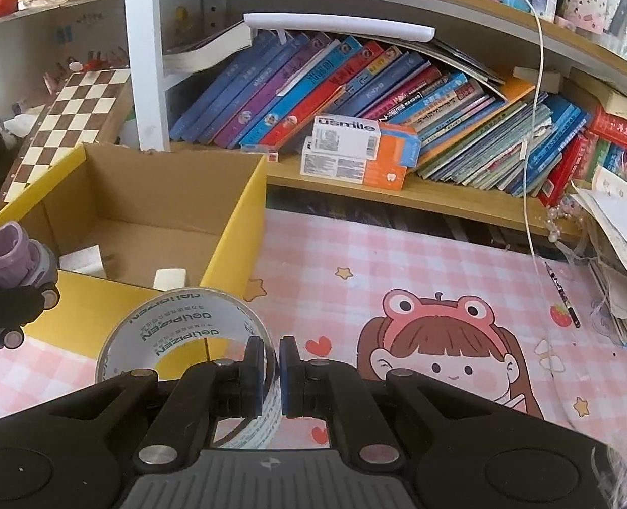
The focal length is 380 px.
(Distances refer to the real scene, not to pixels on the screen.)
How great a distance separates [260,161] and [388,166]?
202mm

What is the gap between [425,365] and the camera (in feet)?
1.142

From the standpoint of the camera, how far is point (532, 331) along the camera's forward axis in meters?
0.397

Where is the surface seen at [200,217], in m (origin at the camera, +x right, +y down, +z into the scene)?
(-0.137, -0.045, 0.442)

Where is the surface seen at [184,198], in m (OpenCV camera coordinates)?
(-0.153, -0.067, 0.426)

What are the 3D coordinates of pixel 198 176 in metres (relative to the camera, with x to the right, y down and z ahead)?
(-0.129, -0.089, 0.406)

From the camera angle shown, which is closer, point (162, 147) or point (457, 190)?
point (162, 147)

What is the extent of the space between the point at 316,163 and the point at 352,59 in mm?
158

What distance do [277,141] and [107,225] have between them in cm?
27.3

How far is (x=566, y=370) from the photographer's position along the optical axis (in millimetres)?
353

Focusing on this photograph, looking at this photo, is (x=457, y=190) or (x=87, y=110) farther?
(x=457, y=190)

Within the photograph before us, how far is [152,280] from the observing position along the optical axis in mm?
388

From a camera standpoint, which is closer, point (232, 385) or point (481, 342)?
point (232, 385)

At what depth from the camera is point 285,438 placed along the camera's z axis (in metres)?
0.276

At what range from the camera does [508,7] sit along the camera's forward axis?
0.329 metres

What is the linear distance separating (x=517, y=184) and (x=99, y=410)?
641 millimetres

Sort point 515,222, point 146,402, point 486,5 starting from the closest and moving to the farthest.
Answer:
1. point 146,402
2. point 486,5
3. point 515,222

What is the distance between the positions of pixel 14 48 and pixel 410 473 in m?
0.890

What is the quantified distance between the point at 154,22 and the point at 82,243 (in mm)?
296

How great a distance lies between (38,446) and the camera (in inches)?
1.78

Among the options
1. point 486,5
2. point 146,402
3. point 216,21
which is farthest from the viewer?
point 216,21

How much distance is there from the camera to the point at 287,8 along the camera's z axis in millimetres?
575

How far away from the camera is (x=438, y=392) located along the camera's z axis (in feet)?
0.268
